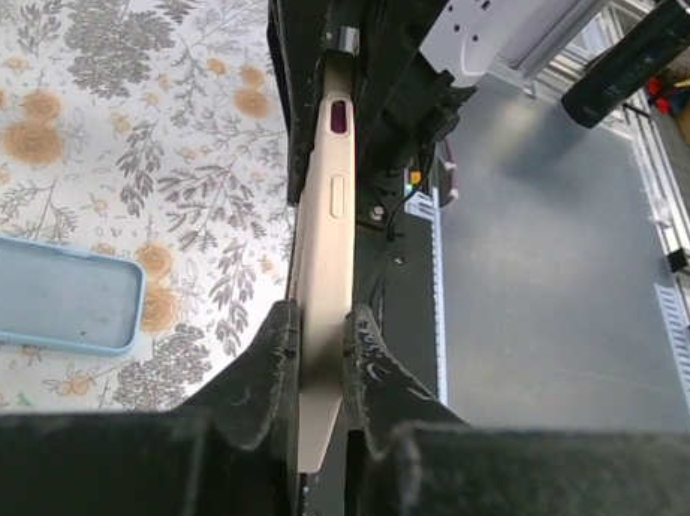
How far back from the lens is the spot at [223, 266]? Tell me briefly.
About 49.4cm from the camera.
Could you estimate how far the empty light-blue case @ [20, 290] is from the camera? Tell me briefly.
40.6cm.
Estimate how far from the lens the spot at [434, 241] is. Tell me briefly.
Maybe 62.1cm.
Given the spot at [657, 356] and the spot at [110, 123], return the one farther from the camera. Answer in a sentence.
The spot at [657, 356] is more distant.
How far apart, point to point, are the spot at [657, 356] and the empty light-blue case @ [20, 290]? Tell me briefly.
~67.2cm
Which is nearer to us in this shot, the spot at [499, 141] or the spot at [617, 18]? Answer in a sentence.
That would be the spot at [499, 141].
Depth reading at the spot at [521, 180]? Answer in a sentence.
That's 74.9cm.
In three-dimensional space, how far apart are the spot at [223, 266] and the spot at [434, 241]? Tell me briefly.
23.6cm
